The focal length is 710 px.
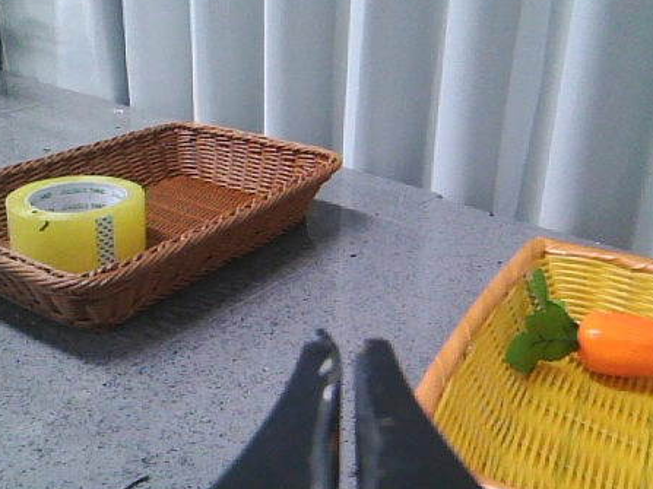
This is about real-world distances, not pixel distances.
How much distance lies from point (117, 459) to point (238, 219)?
0.727ft

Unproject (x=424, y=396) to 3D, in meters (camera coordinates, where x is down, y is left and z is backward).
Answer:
(0.078, -0.051, -0.376)

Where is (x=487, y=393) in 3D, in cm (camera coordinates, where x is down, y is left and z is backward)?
(8.7, -9.4, -42.6)

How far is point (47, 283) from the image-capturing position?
1.564 feet

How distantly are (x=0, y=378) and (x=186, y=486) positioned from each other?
0.547 ft

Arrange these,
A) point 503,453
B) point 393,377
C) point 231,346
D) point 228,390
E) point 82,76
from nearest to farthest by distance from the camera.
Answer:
1. point 393,377
2. point 503,453
3. point 228,390
4. point 231,346
5. point 82,76

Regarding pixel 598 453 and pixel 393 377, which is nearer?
pixel 393 377

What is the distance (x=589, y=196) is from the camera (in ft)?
2.437

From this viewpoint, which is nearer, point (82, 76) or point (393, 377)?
point (393, 377)

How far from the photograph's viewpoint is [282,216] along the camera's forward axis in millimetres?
665

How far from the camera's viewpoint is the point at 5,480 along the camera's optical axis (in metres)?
0.404

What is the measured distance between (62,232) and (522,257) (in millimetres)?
352

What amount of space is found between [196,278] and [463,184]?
36.5 cm

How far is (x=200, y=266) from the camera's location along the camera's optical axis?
588 mm

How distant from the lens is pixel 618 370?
1.550 feet

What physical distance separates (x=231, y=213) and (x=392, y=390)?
0.497 metres

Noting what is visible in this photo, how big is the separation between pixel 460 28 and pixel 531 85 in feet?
0.322

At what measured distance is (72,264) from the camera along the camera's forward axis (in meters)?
0.575

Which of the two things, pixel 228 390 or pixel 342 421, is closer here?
pixel 342 421

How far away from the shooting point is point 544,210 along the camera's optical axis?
774 mm

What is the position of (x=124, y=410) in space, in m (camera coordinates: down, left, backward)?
(0.103, 0.125, -0.459)

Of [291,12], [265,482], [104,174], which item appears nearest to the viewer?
[265,482]

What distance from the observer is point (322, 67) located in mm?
909
